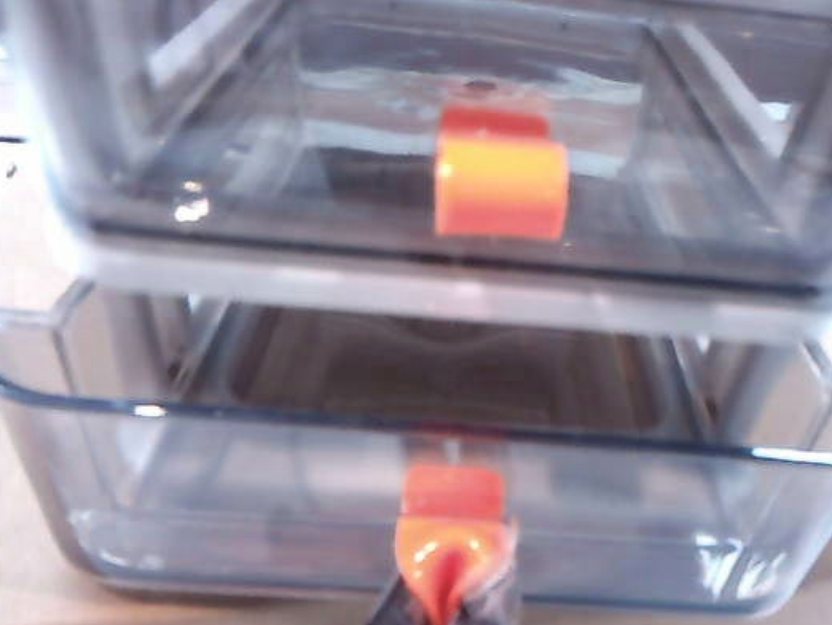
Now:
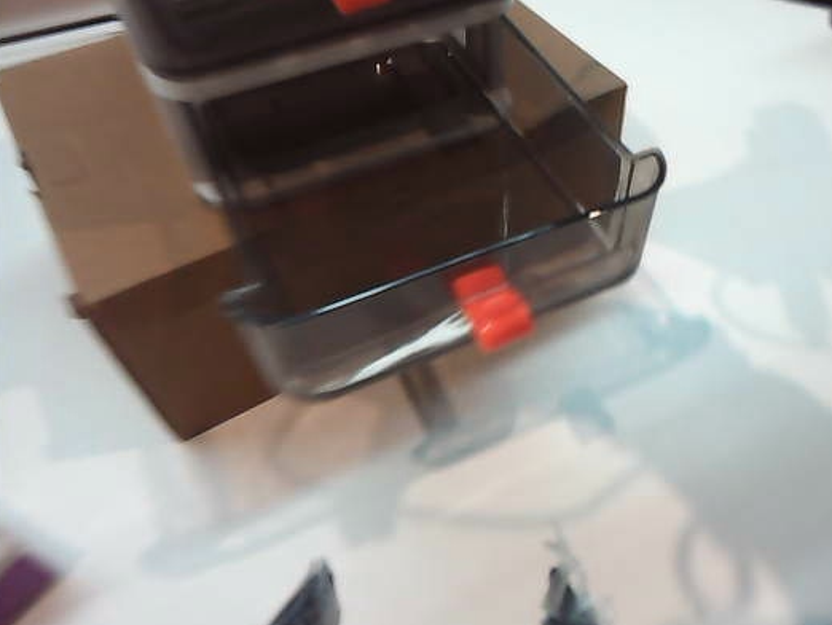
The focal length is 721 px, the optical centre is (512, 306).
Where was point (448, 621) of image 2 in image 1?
out of view
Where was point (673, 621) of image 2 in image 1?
out of view
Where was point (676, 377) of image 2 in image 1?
out of view
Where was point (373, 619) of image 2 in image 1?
out of view
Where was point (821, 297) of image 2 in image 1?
out of view
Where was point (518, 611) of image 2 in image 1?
out of view
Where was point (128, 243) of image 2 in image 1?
out of view
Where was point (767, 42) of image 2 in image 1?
out of view
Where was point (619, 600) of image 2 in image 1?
out of view
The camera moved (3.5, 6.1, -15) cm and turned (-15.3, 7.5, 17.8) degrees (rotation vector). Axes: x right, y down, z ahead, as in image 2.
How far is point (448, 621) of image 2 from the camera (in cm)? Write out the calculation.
Match in image 1: out of view, so can't triangulate
Estimated depth ≈ 26.8 cm
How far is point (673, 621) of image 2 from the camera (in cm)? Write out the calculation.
Match in image 1: out of view, so can't triangulate
Estimated depth ≈ 26.6 cm
